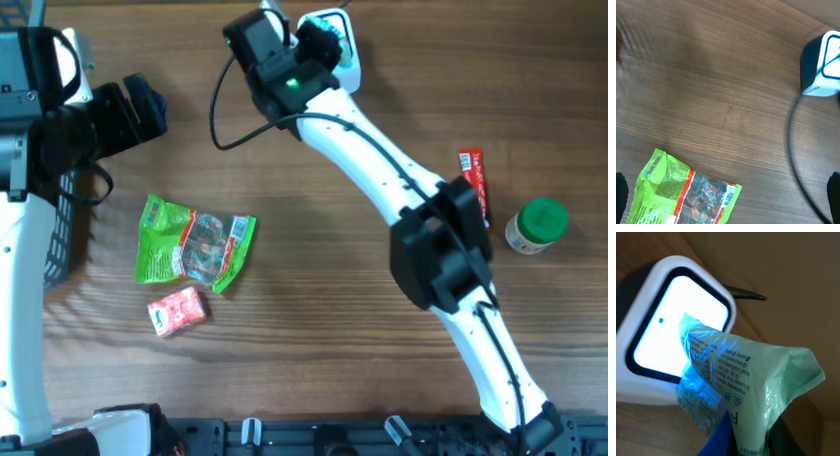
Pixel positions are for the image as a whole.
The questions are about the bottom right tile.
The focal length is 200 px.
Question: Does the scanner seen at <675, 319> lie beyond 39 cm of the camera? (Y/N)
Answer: N.

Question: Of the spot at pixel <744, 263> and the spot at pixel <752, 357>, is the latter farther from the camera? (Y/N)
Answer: N.

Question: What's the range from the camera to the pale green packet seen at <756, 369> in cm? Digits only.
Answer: 7.2

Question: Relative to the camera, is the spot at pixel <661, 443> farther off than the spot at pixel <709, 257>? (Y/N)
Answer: N.

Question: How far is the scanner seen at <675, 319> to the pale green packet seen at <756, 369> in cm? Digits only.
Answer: 10.2

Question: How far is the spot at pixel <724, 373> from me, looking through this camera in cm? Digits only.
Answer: 8.3

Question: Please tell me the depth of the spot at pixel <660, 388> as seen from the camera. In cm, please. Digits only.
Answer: 16.4

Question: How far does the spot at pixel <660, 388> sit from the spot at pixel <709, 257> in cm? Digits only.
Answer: 18.7

